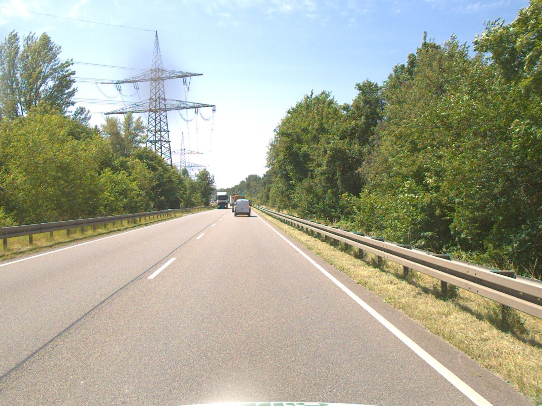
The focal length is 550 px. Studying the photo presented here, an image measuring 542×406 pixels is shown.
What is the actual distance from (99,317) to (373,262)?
23.8ft

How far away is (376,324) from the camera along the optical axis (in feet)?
23.0

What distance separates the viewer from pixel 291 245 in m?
19.2

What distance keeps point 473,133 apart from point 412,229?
430cm

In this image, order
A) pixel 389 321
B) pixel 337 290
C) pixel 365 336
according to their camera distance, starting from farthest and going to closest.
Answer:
pixel 337 290, pixel 389 321, pixel 365 336

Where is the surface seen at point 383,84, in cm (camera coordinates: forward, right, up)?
(3668, 749, 757)

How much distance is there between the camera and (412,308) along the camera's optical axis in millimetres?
7840

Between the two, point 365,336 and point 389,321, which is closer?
point 365,336

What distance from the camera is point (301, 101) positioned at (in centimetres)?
6976

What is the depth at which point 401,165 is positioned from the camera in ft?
71.6

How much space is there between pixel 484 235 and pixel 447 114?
3547 mm

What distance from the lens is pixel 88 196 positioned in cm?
3664

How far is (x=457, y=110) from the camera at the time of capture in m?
14.1

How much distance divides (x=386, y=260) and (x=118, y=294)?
249 inches

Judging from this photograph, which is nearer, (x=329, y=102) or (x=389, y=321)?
(x=389, y=321)

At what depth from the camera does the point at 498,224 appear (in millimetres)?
14508

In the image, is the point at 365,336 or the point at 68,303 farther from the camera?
the point at 68,303

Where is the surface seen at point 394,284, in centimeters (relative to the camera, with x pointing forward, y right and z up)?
(982, 219, -138)

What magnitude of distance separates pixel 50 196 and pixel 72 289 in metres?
23.0

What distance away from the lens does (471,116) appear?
1390cm

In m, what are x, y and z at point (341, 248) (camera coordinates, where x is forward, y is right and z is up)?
(16.77, 2.15, -1.33)

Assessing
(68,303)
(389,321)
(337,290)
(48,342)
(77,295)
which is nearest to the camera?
(48,342)

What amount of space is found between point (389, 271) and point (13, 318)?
712cm
